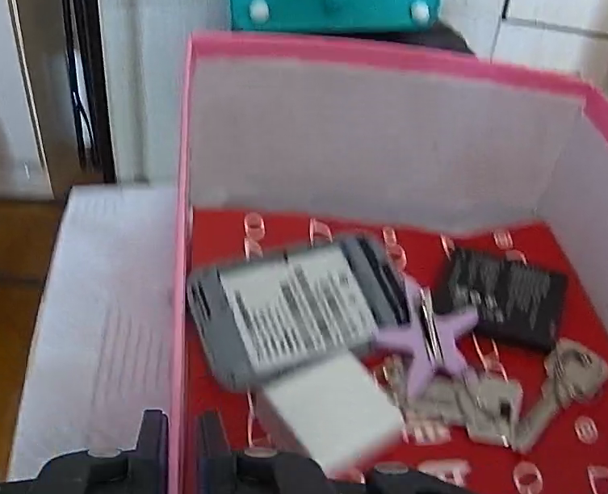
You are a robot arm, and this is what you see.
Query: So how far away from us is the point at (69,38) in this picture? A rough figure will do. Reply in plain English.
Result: Its depth is about 110 cm.
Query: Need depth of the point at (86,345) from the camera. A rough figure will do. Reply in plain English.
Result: The point at (86,345) sits about 25 cm away.
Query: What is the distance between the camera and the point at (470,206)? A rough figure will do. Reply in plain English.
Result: Its depth is about 32 cm.
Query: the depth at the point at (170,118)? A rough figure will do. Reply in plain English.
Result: Estimated at 105 cm.
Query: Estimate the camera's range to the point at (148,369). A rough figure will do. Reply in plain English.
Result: Roughly 24 cm.
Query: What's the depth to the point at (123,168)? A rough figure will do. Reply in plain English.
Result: 111 cm from the camera.
